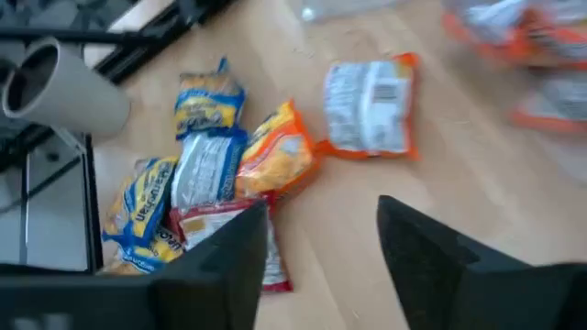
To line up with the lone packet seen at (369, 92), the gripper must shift right.
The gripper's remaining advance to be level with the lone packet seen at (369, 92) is 23.6 cm.
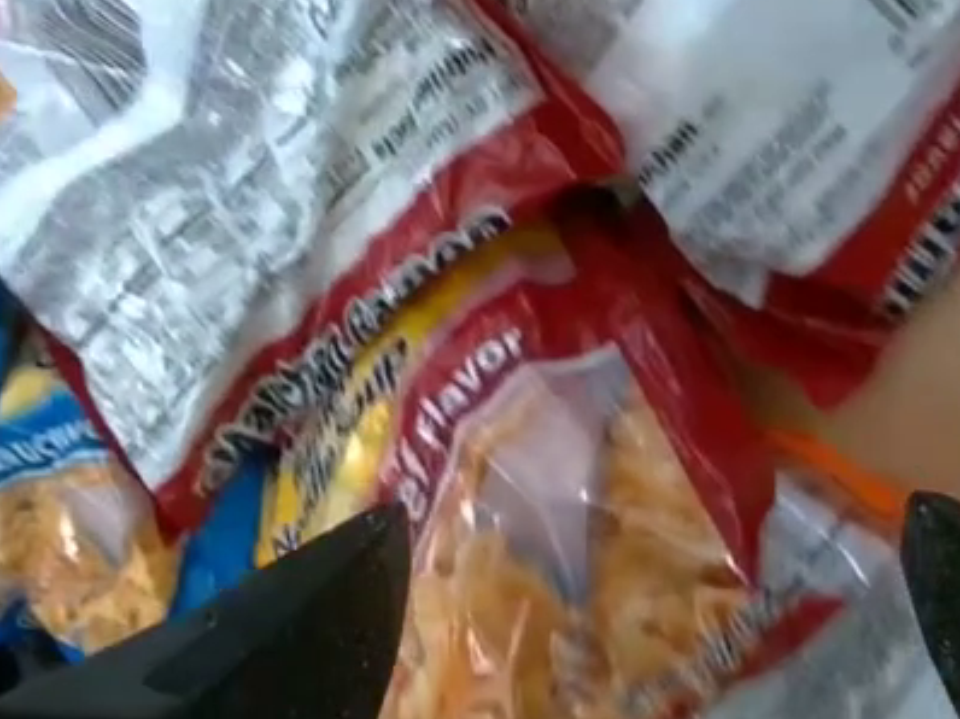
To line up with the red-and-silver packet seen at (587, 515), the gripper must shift left.
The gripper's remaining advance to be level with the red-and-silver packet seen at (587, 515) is 1.3 cm.
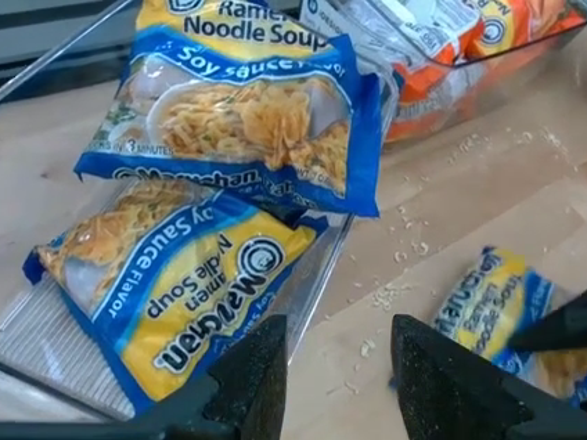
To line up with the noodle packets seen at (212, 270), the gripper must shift left.
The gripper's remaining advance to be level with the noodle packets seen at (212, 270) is 9.5 cm.
